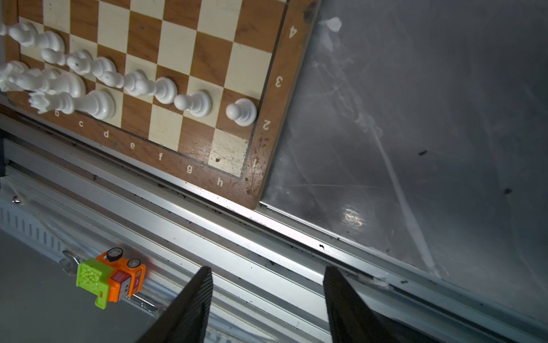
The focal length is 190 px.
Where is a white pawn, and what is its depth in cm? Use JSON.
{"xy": [242, 110], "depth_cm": 11.9}
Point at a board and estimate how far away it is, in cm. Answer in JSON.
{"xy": [229, 48], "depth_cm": 12.3}
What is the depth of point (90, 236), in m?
0.208
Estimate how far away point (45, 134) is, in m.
0.200
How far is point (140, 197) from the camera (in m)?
0.191
